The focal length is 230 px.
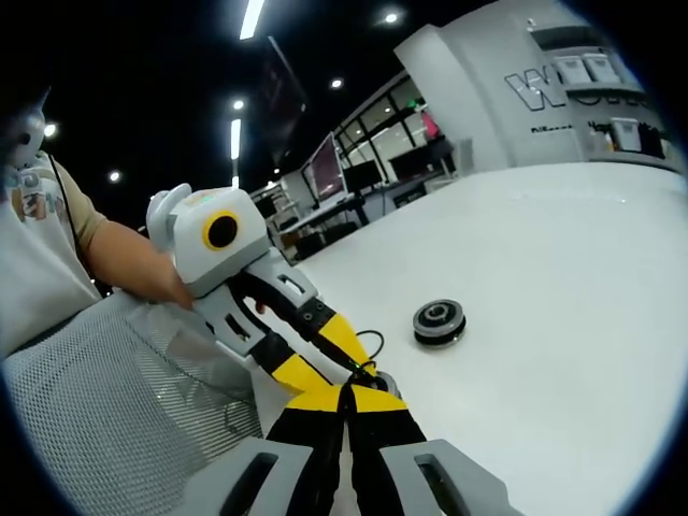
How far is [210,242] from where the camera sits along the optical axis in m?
0.12

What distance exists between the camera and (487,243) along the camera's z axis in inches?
10.59

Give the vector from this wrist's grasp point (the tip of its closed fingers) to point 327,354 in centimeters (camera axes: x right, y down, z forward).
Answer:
(-1.8, -0.6, 2.1)

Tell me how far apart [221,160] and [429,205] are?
3747 millimetres

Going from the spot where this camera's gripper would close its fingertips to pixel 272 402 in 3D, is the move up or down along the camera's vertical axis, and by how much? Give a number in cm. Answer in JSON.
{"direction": "down", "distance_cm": 5.5}

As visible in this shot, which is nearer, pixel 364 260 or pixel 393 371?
pixel 393 371

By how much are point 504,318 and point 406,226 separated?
404 millimetres

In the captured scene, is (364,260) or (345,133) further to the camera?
(345,133)

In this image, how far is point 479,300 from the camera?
0.595 ft

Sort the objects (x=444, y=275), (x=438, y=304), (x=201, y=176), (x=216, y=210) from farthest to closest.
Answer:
1. (x=201, y=176)
2. (x=444, y=275)
3. (x=438, y=304)
4. (x=216, y=210)

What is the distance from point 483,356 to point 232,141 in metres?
3.49

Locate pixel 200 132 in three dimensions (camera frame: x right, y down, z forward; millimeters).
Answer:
(-1896, -1793, 2064)

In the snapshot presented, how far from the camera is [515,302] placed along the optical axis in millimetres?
154

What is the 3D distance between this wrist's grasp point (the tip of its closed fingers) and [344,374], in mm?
56

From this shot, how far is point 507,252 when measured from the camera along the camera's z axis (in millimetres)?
226

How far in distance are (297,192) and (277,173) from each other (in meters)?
0.62

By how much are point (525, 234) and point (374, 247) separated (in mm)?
295

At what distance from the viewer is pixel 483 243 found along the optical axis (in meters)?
0.28

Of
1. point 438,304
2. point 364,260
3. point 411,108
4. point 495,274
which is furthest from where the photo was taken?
point 411,108

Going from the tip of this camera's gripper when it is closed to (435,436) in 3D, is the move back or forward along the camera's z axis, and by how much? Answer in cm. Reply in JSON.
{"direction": "back", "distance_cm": 3.2}

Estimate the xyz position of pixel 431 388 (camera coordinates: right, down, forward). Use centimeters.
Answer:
(5.5, 7.6, 12.7)

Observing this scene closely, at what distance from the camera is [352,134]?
12.791 feet

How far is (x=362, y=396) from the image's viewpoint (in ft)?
0.30

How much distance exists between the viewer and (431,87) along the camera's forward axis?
5.590 feet

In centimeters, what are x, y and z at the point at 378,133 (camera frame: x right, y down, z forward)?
(55.9, -244.9, 348.0)

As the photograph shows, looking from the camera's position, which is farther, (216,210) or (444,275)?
(444,275)

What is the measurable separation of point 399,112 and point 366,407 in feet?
12.85
